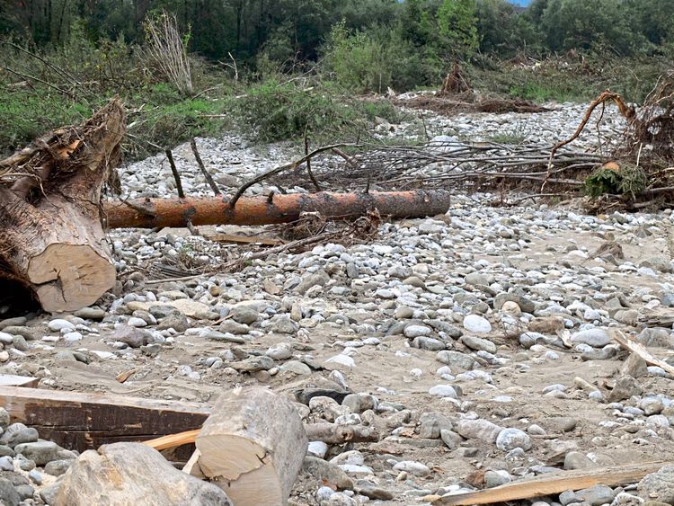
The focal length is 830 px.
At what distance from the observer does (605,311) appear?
458cm

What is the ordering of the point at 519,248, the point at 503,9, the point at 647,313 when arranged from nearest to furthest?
the point at 647,313
the point at 519,248
the point at 503,9

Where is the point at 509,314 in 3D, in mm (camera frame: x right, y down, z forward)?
(920, 327, 4453)

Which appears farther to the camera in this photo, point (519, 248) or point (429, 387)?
point (519, 248)

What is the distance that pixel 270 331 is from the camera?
4070 mm

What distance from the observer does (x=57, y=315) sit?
4113mm

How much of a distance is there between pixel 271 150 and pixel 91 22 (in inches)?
500

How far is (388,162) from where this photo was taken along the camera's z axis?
8836 millimetres

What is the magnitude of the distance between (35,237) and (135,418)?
1.99m

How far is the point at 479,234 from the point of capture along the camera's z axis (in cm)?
644

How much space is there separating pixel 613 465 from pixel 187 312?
243cm

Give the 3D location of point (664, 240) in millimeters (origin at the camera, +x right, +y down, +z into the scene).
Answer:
(2561, -98, 6512)

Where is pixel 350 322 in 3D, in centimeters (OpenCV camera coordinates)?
(7, 36, 429)

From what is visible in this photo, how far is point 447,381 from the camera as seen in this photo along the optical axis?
352 cm

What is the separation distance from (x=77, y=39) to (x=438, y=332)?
494 inches

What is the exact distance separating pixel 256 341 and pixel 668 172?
5.41 metres

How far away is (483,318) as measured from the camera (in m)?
4.34

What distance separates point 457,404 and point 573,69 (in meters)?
14.9

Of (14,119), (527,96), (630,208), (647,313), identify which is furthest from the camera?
(527,96)

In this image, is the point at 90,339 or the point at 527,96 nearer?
the point at 90,339

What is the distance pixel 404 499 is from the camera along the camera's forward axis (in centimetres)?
229

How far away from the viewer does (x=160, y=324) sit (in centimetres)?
403
